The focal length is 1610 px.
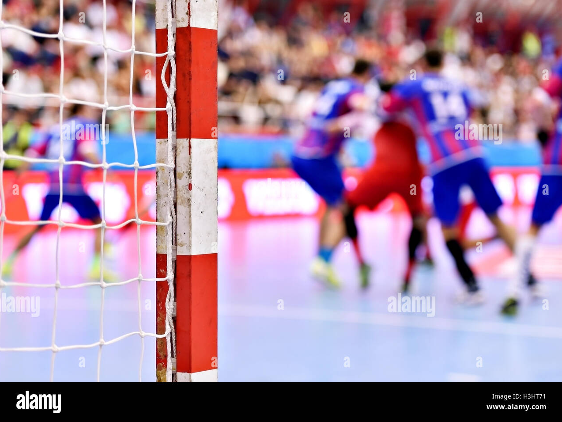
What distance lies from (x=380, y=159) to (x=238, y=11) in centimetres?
2353

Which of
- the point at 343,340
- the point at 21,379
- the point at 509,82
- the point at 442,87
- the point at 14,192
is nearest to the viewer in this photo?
the point at 21,379

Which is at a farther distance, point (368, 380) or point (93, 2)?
point (93, 2)

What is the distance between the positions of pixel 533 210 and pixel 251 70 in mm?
19750

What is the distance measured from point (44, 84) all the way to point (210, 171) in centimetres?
1781

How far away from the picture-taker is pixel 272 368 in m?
8.64

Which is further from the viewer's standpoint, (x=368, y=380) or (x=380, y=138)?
(x=380, y=138)

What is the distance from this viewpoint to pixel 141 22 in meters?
32.0

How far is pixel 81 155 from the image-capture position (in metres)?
13.7

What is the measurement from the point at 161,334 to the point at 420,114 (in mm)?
6808

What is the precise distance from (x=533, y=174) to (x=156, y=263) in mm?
28010

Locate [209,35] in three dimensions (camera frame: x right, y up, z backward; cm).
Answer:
(-28, 69, -629)

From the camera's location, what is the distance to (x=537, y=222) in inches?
460

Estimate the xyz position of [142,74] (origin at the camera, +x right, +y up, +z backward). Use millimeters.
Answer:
(-2384, 2346, -27703)

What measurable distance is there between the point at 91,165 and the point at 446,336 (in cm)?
433

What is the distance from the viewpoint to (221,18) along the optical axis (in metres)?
33.7

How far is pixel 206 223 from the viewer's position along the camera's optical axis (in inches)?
247

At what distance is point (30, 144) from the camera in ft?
68.2

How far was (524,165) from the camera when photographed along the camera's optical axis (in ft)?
110

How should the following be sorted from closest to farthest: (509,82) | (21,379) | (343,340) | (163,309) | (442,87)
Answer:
(163,309)
(21,379)
(343,340)
(442,87)
(509,82)

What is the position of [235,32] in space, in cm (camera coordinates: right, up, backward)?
(-98, 385, -3478)

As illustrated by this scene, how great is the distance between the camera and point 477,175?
1226 centimetres

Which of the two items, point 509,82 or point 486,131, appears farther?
point 509,82
